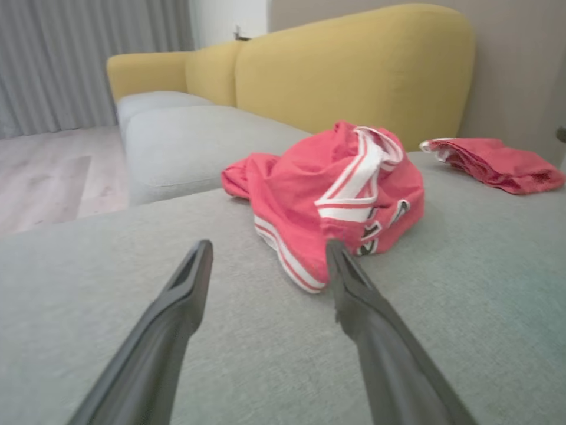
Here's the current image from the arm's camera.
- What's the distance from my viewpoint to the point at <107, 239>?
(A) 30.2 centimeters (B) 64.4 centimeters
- (A)
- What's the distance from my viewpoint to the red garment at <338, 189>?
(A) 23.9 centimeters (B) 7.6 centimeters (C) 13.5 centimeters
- (A)
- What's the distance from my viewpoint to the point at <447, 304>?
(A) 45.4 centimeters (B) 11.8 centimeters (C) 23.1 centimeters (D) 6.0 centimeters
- (C)
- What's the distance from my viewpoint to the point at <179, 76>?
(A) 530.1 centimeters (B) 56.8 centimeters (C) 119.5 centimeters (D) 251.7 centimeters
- (D)
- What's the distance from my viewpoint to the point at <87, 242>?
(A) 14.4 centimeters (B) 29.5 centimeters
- (B)
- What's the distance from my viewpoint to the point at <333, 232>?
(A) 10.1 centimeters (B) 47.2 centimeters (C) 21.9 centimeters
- (C)
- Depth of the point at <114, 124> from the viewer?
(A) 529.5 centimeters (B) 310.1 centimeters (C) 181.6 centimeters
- (B)
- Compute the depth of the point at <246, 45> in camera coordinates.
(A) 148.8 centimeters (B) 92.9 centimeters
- (A)
